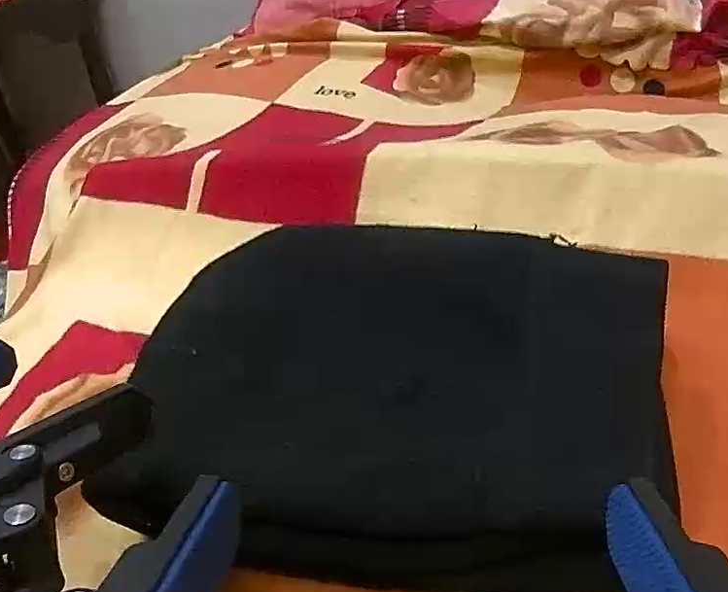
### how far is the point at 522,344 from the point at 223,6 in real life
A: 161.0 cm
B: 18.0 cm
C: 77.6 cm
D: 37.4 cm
A

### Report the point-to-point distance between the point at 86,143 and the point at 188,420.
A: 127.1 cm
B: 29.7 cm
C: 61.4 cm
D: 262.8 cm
C

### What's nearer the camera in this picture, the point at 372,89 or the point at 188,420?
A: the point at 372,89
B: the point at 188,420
B

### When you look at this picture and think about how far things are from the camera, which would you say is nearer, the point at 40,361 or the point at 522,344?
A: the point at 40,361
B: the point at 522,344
B

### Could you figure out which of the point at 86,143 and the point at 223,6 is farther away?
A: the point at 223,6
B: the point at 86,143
A

